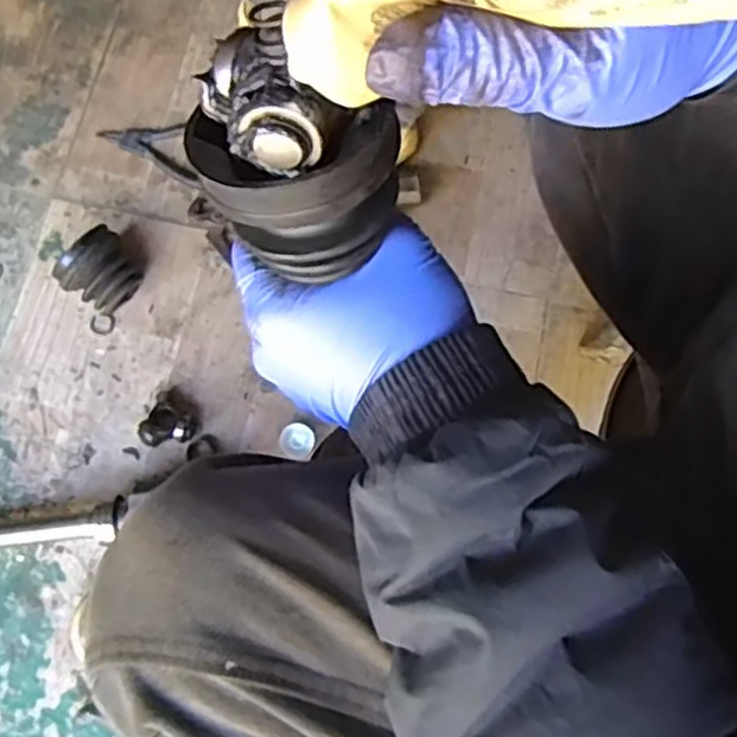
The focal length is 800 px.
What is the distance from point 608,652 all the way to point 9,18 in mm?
1103

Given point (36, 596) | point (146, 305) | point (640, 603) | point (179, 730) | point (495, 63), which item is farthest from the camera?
point (146, 305)

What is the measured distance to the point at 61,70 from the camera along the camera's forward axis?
1015 millimetres

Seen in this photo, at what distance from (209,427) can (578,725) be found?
0.67 meters

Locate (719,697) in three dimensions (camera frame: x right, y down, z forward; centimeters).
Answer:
(11.3, 10.6, 27.4)

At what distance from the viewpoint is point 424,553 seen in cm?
28.7

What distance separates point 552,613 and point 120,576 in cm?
18.0

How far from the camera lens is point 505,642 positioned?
0.28m

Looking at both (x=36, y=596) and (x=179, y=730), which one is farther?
(x=36, y=596)

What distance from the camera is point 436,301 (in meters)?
0.33

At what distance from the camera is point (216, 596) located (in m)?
0.33

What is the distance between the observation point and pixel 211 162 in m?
0.28

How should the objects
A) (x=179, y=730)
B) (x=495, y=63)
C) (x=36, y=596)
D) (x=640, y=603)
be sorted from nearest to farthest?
(x=495, y=63) < (x=640, y=603) < (x=179, y=730) < (x=36, y=596)

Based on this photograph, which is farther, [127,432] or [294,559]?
[127,432]

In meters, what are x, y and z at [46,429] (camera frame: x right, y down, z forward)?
(-0.365, 0.069, 0.888)

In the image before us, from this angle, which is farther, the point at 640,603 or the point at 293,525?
the point at 293,525

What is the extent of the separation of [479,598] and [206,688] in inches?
4.73

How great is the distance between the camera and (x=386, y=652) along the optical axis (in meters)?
0.33

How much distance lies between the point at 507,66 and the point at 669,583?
183 millimetres

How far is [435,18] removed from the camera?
0.21 meters

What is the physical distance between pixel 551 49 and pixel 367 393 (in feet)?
0.51

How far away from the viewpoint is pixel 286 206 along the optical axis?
0.28 meters

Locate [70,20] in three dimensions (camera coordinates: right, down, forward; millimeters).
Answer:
(-405, -473, 1043)
